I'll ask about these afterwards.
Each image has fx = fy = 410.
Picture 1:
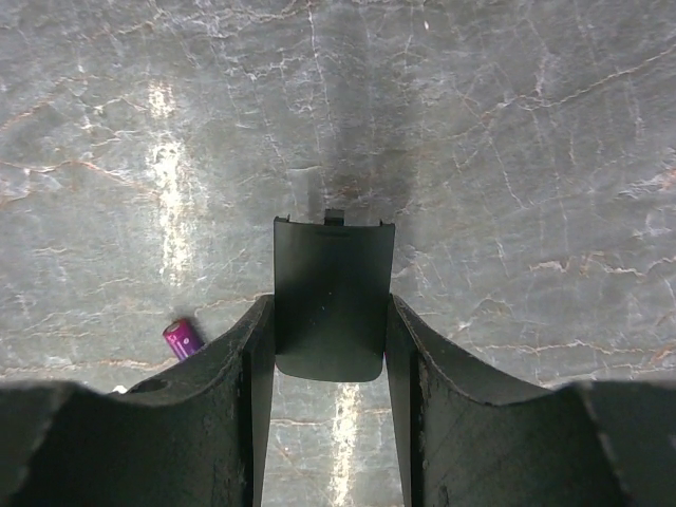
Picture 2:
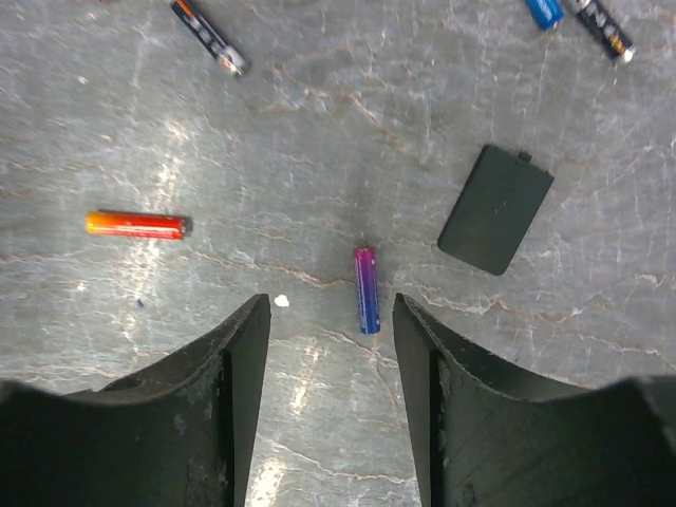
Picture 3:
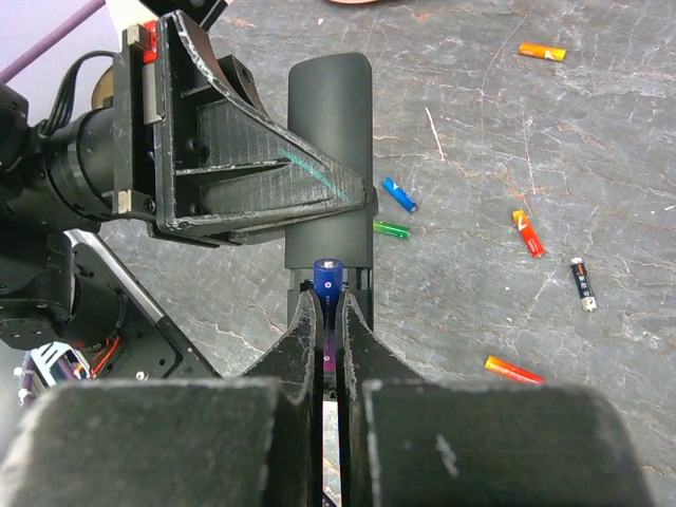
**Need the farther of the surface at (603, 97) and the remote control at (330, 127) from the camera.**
The surface at (603, 97).

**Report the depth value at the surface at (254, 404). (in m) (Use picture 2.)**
0.119 m.

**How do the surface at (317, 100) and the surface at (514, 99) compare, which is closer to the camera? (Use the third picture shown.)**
The surface at (317, 100).

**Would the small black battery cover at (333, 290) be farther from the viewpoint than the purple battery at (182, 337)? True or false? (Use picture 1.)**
False.

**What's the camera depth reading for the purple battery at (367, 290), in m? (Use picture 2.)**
0.201 m.

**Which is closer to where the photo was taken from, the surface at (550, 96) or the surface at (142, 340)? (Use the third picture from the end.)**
The surface at (550, 96).

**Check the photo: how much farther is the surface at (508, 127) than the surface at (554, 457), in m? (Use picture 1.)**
0.107 m.

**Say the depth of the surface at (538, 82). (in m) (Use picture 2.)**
0.196 m.

